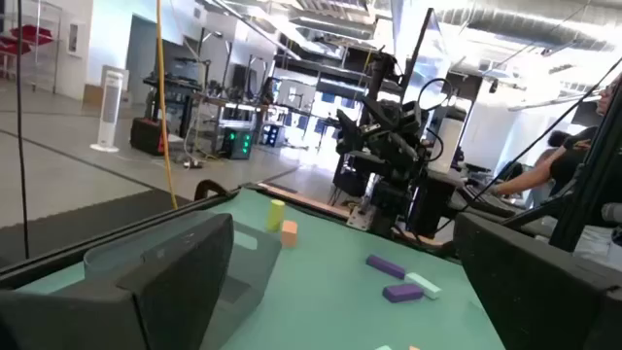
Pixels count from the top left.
Query: Could you check if the point at [500, 296] is closer to the camera than 0.2 m?
[A] Yes
[B] No
Result: A
Query: Could you check if the point at [79, 191] is closer to the camera than 4 m?
[A] Yes
[B] No
Result: A
Query: Could you check if the point at [59, 18] is closer to the camera than 8.9 m?
[A] No
[B] Yes
Result: B
